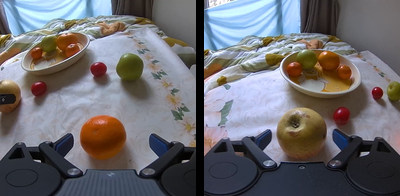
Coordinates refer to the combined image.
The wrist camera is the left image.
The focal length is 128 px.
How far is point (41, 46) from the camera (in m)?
0.296
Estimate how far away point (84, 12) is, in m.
1.162
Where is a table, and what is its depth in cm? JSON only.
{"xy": [68, 112], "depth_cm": 20.4}
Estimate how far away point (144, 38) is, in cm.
34.8
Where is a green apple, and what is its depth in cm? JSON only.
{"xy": [129, 66], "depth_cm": 21.0}
